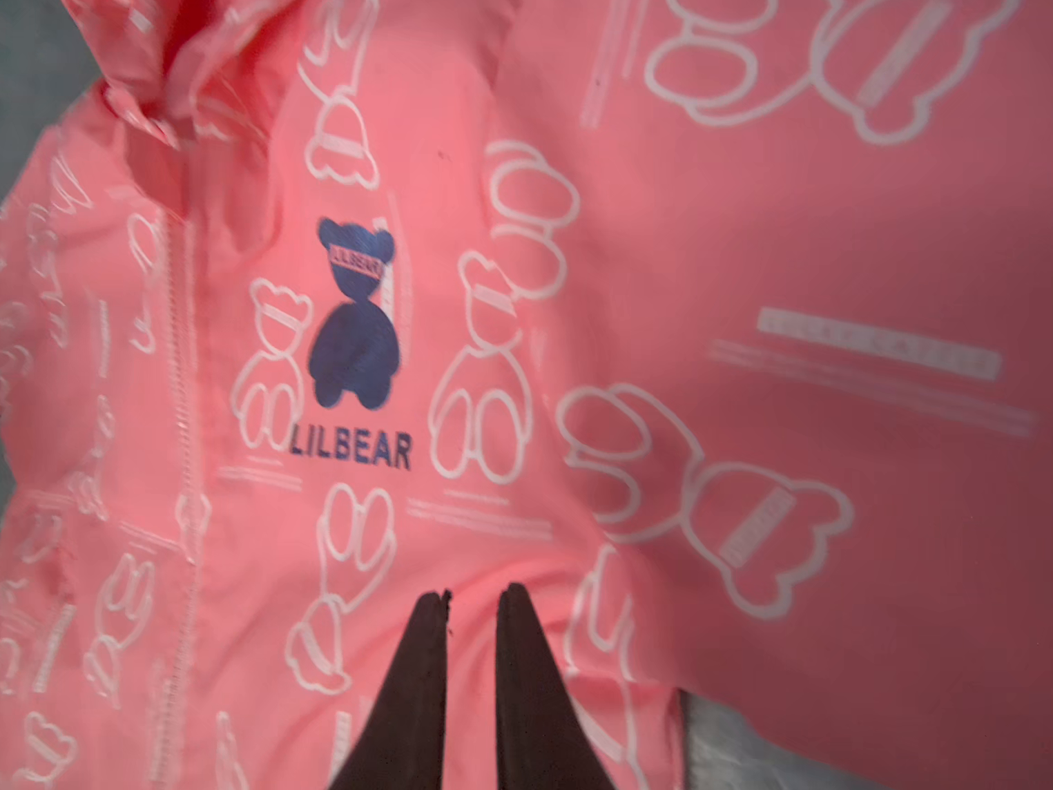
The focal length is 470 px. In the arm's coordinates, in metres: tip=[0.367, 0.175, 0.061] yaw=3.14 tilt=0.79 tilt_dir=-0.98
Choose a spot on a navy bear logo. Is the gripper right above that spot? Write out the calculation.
Navy bear logo: at (354, 350)
Spot straight below the gripper: (542, 583)
Error right in the picture ≈ -0.067 m
Error up in the picture ≈ 0.067 m
Picture right, in the arm's axes = (cos(yaw), sin(yaw)) = (cos(3.14), sin(3.14)) = (-1.000, 0.002)
Picture up, in the arm's axes = (-sin(yaw), cos(yaw)) = (-0.002, -1.000)
Move = error right × picture right + error up × picture up = -0.067 × (-1.000, 0.002) + 0.067 × (-0.002, -1.000) = (0.067, -0.067) m
Goal = tip + move = (0.367, 0.175) + (0.067, -0.067) = (0.434, 0.108) m
Length of the move = √(0.067² + (-0.067)²) = 0.095 m
Lined up (within 0.02 m)? 0.095 ≥ 0.02, so no
